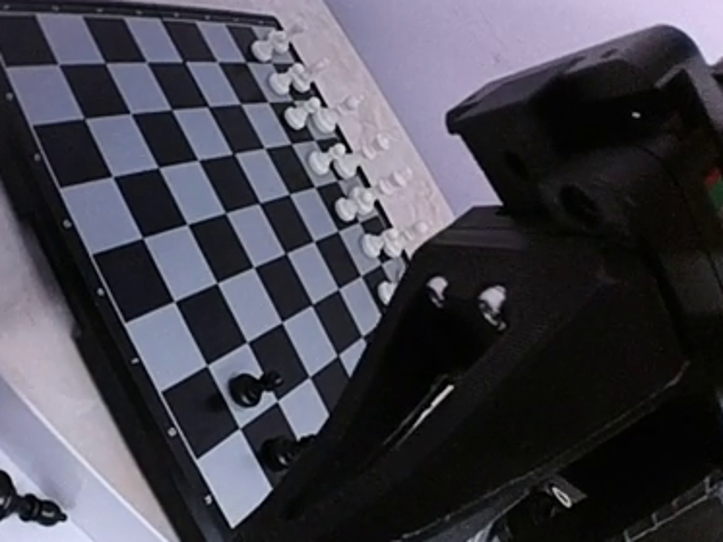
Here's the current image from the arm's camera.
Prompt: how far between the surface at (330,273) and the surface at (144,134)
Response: 5.5 in

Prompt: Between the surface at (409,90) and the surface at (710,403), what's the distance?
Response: 25.8 in

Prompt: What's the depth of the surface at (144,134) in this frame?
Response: 12.6 in

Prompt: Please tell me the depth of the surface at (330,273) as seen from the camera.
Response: 15.9 in

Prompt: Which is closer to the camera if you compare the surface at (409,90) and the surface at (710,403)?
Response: The surface at (710,403)

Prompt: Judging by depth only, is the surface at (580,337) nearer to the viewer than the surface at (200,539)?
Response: Yep

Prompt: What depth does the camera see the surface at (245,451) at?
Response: 11.4 in

